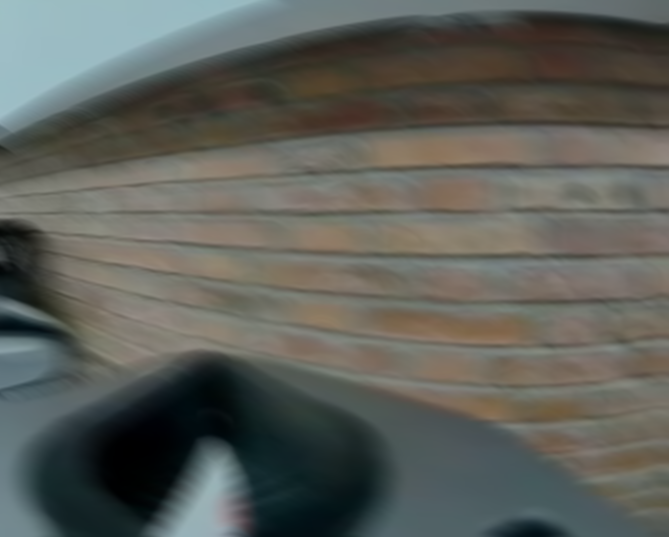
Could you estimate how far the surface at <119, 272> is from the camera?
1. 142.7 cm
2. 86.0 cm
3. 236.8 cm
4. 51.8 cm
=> 4
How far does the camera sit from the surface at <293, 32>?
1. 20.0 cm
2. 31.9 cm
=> 2
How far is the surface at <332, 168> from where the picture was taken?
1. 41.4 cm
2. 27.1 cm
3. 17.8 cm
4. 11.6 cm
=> 1
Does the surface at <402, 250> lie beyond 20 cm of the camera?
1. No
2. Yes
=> 2
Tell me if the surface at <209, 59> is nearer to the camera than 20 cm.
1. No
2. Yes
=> 1
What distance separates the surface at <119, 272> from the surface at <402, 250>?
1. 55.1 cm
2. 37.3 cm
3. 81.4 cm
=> 1
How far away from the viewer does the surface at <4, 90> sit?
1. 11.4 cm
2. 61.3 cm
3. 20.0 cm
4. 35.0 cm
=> 4
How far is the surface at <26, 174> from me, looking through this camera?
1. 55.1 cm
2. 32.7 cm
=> 1
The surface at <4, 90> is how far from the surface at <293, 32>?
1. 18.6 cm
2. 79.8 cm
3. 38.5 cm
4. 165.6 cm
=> 2
